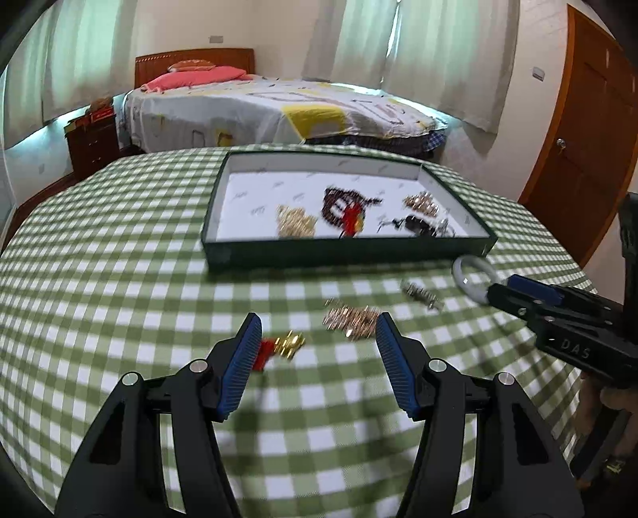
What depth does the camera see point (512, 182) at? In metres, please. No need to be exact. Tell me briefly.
The depth of point (512, 182) is 1.25 m.
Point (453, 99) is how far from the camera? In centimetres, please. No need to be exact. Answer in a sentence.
From the viewpoint of this photo, point (453, 99) is 120 cm away.
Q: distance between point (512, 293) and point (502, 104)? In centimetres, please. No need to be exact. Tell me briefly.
The distance from point (512, 293) to point (502, 104) is 170 cm.
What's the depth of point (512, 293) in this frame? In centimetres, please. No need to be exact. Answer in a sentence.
In this image, the depth of point (512, 293) is roughly 14 cm.
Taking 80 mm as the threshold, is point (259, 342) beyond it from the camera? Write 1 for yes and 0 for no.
1
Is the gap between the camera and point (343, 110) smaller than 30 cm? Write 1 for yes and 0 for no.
0
